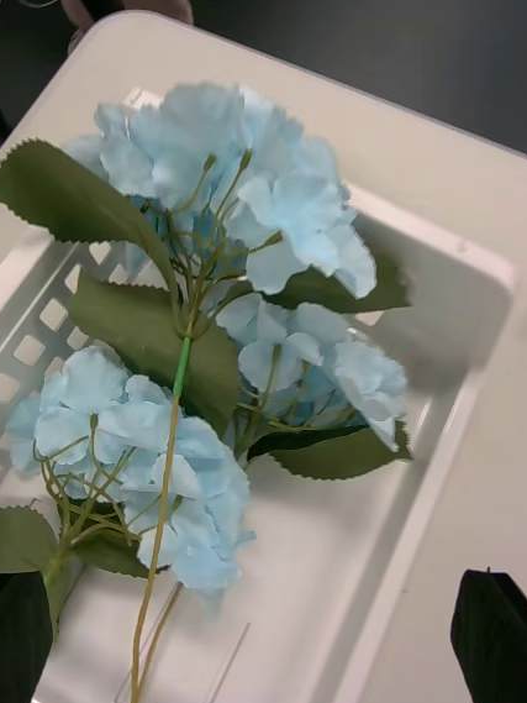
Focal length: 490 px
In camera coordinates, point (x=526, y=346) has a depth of 380 millimeters.
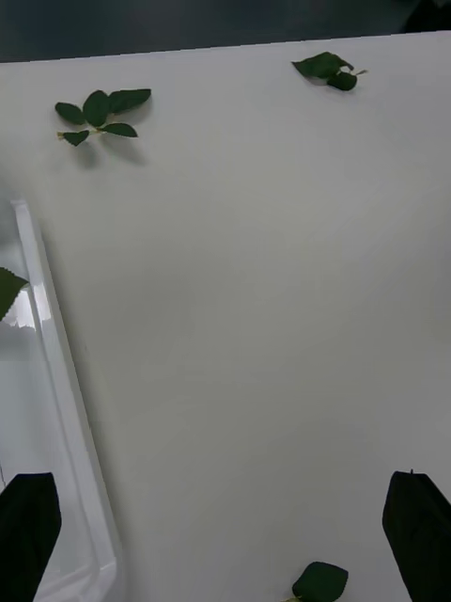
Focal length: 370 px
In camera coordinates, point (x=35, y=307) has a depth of 342 millimeters.
